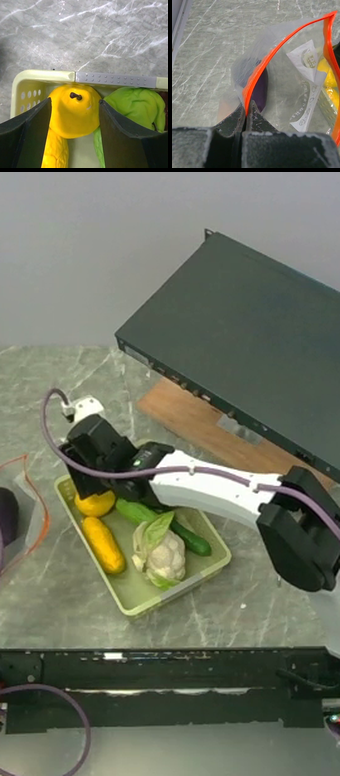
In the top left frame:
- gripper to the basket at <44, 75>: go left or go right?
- I'm going with left.
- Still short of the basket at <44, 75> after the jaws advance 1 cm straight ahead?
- Yes.
